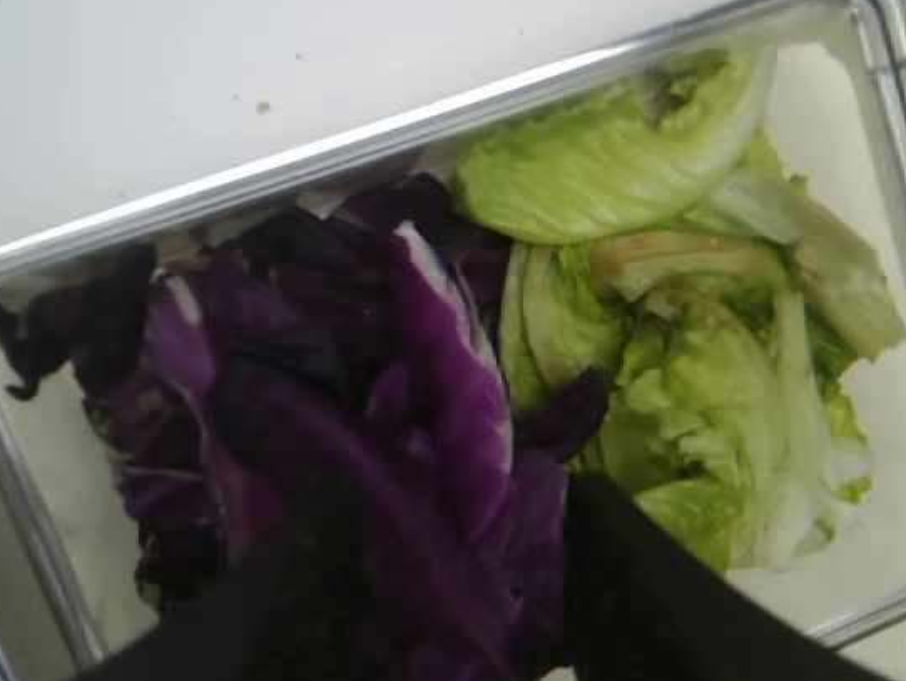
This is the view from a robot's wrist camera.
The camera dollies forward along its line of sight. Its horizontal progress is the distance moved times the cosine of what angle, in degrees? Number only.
79
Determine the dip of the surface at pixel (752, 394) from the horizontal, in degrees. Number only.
5
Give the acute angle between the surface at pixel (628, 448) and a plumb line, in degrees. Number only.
54
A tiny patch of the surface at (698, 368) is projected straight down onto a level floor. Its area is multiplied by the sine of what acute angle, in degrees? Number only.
73
